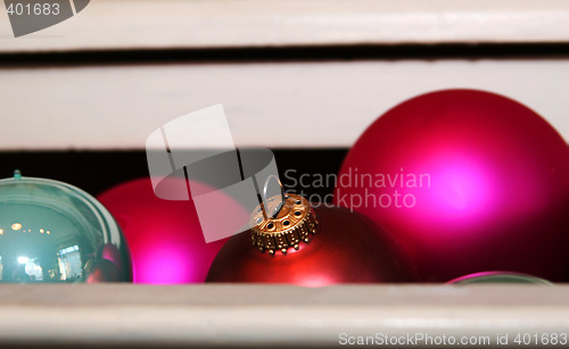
From the pink ornament @ 163,232, how far is the gold ornament cap @ 282,224, in cm? A rough figure will do. Return JSON. -> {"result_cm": 8}
Work out which of the pink ornament @ 163,232 and the gold ornament cap @ 282,224 is closer to the camera. Return JSON. -> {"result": "gold ornament cap"}
What's the grasp width for the gold ornament cap @ 282,224, in cm? A rough figure will do. Return JSON. -> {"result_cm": 2}
